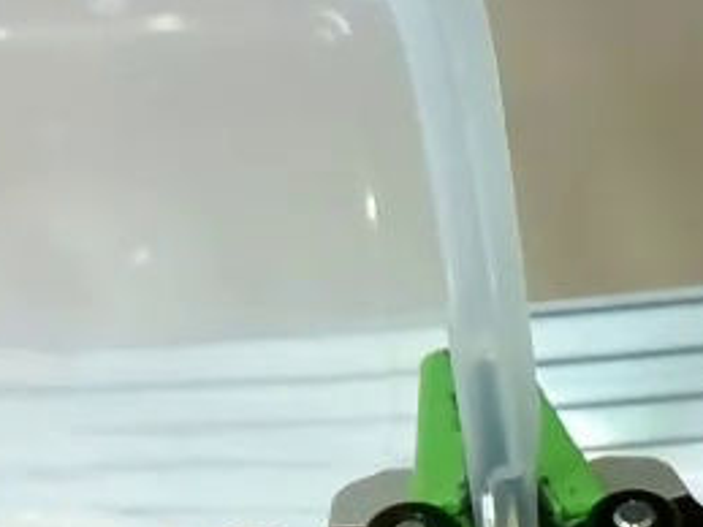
- sensor-to-spot at [522, 47] distance (centimeters): 32
- sensor-to-spot at [617, 262] distance (centimeters): 34
- sensor-to-spot at [698, 392] distance (centimeters): 52
- sensor-to-spot at [557, 134] distance (centimeters): 33
- sensor-to-spot at [612, 232] distance (centimeters): 34
- sensor-to-spot at [701, 248] distance (centimeters): 34
- the spot at [660, 243] distance from lens (centimeters): 34
- the spot at [557, 134]–the spot at [522, 47] distance (centimeters): 3
